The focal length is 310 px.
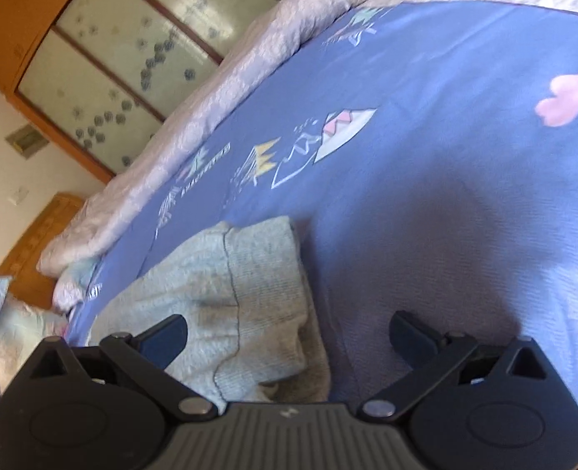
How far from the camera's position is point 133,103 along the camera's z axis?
2.050 m

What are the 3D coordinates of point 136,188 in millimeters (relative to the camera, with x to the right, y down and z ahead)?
(-579, -180, 1067)

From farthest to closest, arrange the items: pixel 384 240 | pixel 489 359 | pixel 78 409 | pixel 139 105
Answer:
1. pixel 139 105
2. pixel 384 240
3. pixel 489 359
4. pixel 78 409

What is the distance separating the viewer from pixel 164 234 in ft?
2.107

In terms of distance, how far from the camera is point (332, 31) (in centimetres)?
73.2

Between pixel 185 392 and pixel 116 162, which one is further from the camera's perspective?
pixel 116 162

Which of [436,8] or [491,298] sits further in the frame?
[436,8]

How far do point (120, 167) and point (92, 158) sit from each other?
27.4 cm

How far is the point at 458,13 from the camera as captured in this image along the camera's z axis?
319mm

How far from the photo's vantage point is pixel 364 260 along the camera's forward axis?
0.211m

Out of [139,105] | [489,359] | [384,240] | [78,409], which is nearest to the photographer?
[78,409]

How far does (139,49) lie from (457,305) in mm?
2508

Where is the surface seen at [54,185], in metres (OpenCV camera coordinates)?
(-1.719, -0.374, 1.785)

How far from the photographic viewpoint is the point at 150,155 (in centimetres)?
138.5

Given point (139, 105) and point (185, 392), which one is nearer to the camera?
point (185, 392)

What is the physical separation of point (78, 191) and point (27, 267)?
94.7cm

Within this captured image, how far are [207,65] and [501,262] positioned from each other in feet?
7.812

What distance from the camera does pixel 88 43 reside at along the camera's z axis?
1.669 m

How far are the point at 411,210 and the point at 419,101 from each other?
141 millimetres

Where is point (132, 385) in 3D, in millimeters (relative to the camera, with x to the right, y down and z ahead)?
(-39, 37, 64)

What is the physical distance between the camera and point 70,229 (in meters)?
1.449

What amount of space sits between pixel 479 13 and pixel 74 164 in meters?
2.731

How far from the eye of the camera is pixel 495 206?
0.157 m
